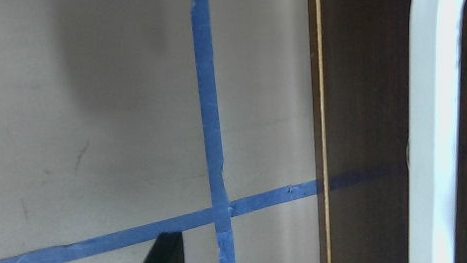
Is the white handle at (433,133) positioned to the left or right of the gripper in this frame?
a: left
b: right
b: right
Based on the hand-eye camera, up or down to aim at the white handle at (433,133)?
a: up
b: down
a: up
